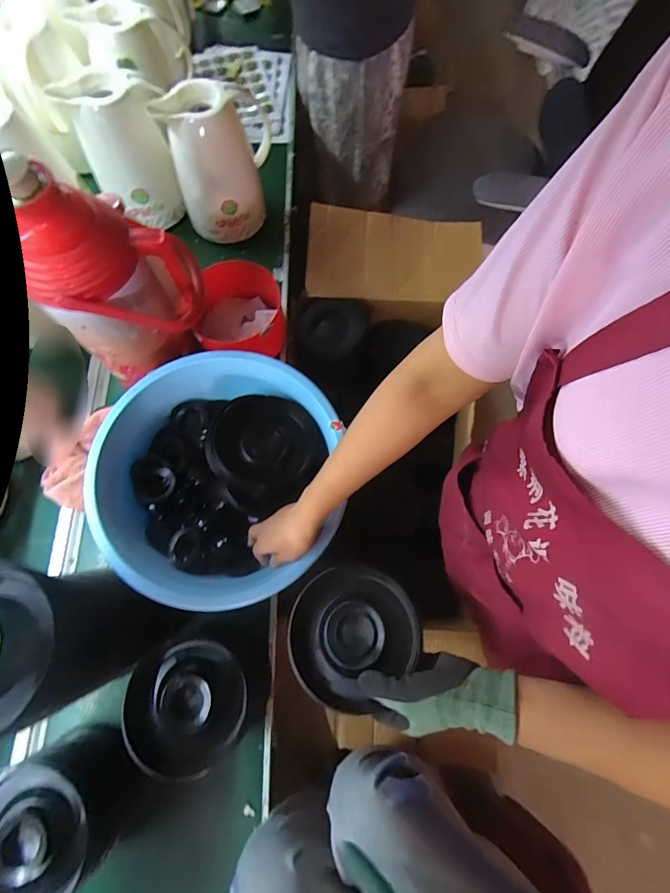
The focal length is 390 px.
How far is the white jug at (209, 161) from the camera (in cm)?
77.5
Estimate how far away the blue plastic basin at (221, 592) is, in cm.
60.5
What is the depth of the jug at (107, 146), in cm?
78.3
